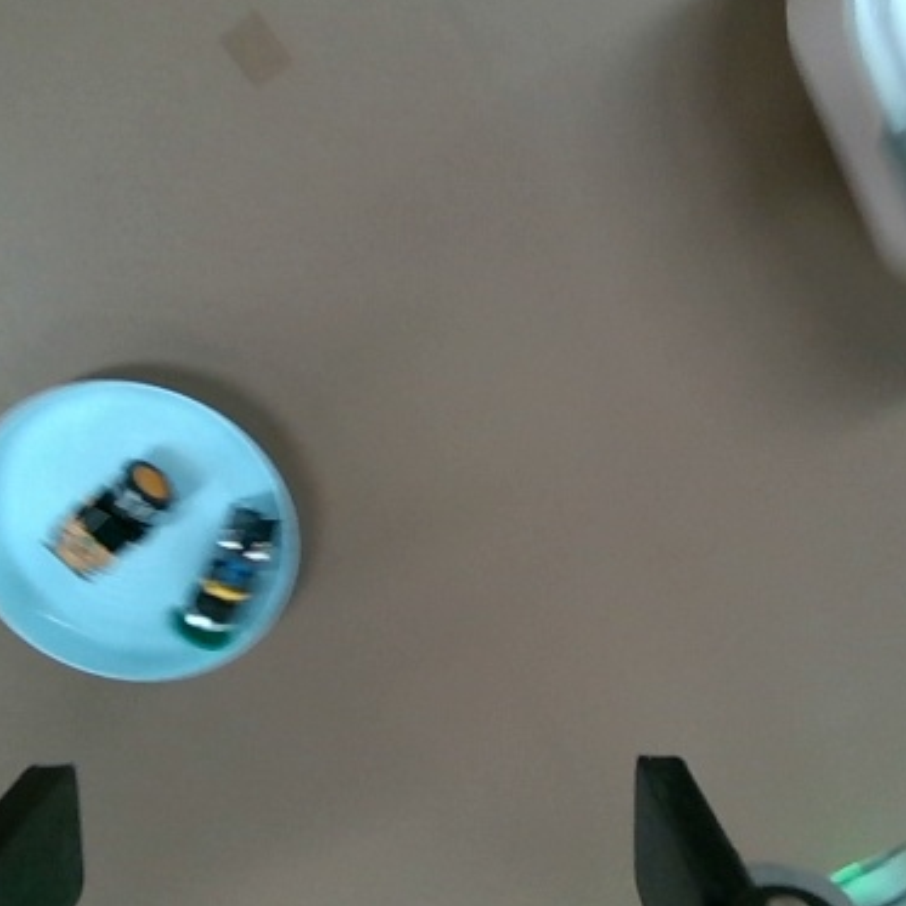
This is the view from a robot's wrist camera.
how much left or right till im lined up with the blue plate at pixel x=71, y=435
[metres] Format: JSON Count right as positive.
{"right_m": -0.186}

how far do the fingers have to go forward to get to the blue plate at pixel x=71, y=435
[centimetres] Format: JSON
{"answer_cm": 36.1}

